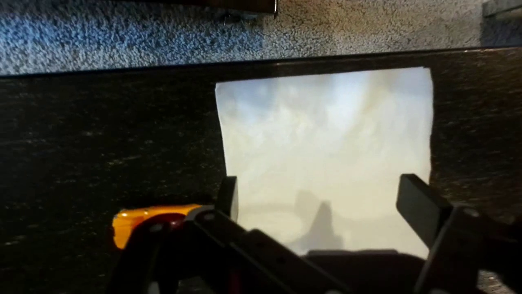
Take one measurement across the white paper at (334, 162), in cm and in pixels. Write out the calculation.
True size ≈ 16.6 cm
Opposite edges: (225, 162), (430, 162)
Apparent size = 430 - 225 = 205 px
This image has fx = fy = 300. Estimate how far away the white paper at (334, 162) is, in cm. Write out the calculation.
Distance from the camera = focal length * true size / apparent size = 300 * 16.6 / 205 = 24.3 cm
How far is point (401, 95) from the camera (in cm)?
23.1
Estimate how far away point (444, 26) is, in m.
0.63
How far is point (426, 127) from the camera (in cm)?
23.9
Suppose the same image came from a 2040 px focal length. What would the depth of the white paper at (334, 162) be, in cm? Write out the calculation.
Distance from the camera = focal length * true size / apparent size = 2040 * 16.6 / 205 = 165.2 cm
